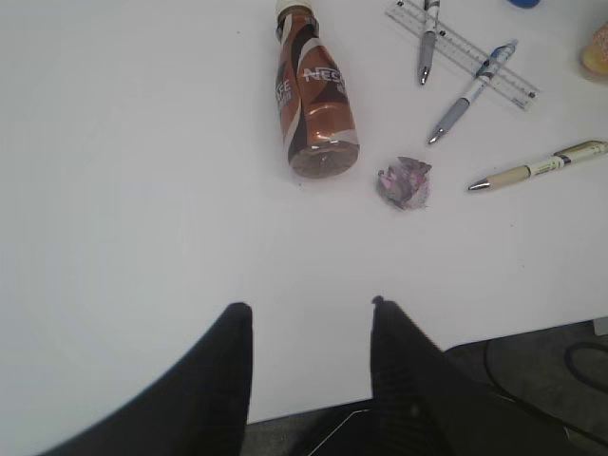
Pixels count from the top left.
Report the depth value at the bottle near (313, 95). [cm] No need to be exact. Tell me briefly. It's about 35 cm away.
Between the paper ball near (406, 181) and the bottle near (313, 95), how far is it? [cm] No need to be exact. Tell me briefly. Around 10 cm, point to point.
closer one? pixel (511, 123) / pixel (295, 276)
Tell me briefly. Pixel (295, 276) is closer.
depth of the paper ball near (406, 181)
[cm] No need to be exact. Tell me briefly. Approximately 37 cm.
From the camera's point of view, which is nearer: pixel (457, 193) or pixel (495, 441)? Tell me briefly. Pixel (495, 441) is nearer.
